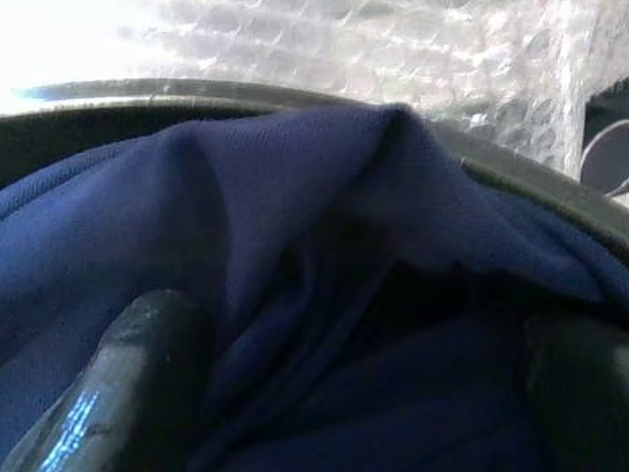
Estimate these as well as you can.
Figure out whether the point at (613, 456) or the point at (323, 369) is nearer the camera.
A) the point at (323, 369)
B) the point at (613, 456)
B

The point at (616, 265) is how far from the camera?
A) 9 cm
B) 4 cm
A

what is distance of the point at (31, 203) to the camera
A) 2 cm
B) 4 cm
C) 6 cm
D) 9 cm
D

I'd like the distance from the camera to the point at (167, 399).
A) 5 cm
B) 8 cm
B

